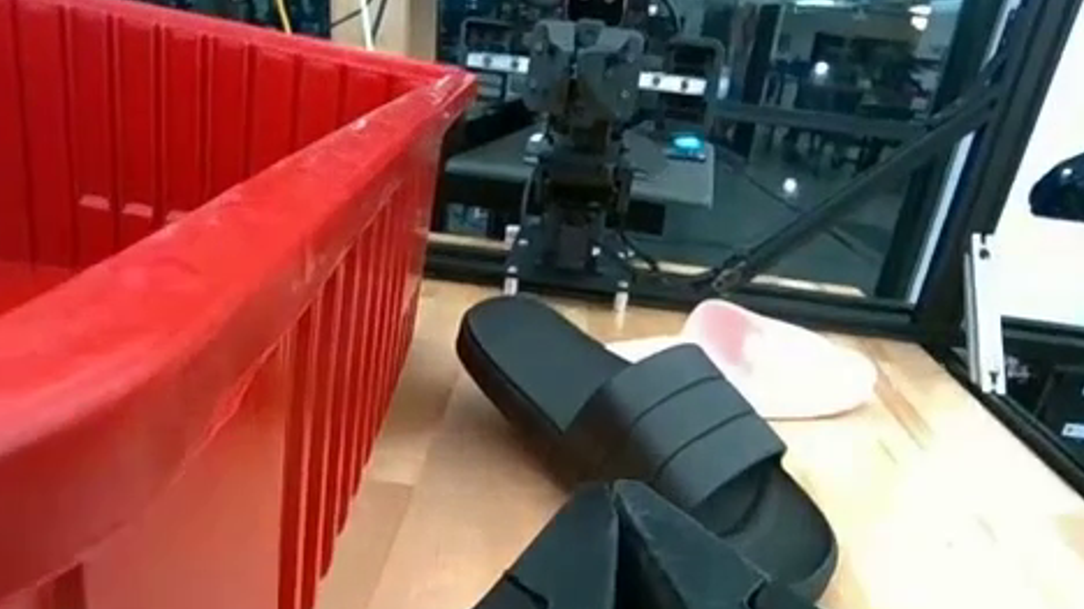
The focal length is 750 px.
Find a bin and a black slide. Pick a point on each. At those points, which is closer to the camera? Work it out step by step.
Bin: pixel (105, 181), depth ~ 55.8 cm
Black slide: pixel (649, 420), depth ~ 37.4 cm
Compare the depths: 37.4 < 55.8
Answer: black slide
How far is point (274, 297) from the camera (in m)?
0.121
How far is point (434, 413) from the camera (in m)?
0.497
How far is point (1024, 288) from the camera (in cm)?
77.3
